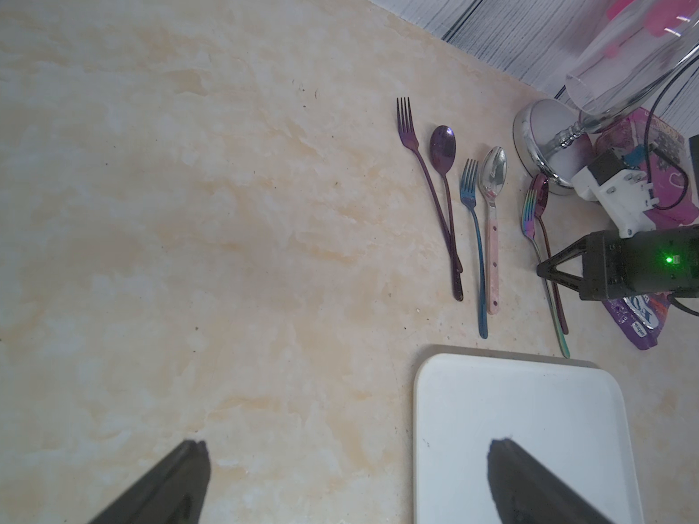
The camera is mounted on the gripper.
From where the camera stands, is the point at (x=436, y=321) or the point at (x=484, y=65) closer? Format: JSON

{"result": "point at (x=436, y=321)"}

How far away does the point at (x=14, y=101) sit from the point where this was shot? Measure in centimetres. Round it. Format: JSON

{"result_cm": 22}

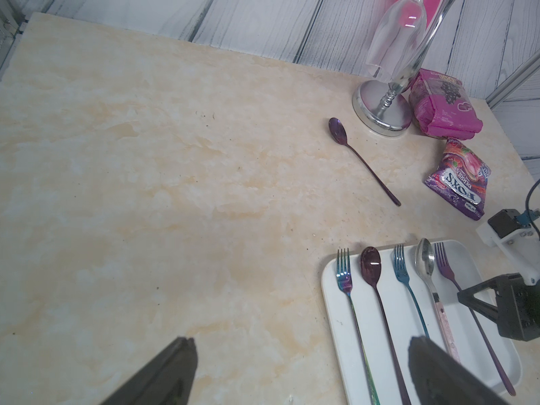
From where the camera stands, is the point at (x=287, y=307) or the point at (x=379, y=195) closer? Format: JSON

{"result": "point at (x=287, y=307)"}

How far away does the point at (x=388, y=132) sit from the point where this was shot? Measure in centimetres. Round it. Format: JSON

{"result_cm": 47}

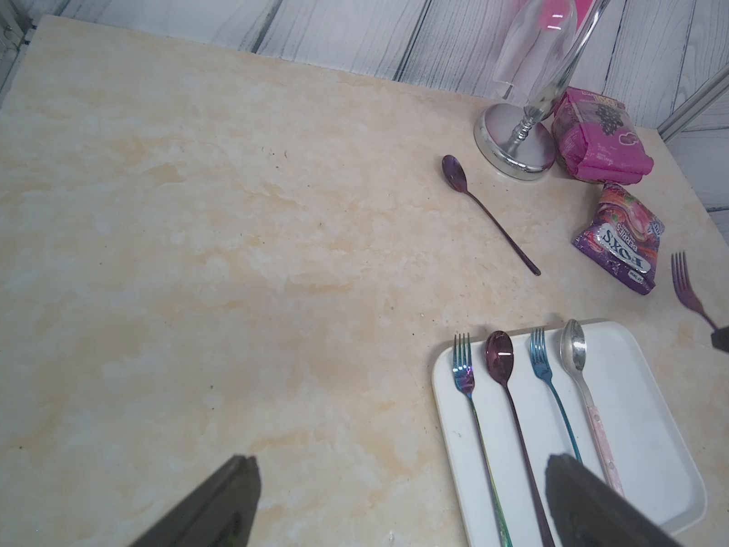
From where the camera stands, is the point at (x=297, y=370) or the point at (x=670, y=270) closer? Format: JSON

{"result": "point at (x=297, y=370)"}

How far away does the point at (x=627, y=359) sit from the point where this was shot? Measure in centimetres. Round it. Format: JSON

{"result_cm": 37}

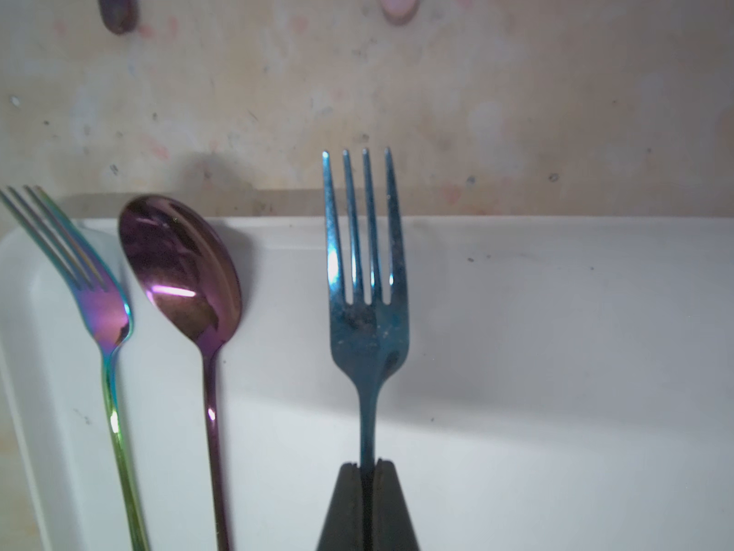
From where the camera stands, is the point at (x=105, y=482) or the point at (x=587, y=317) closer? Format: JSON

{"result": "point at (x=587, y=317)"}

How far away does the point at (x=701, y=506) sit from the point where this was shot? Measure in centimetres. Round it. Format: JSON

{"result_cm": 10}

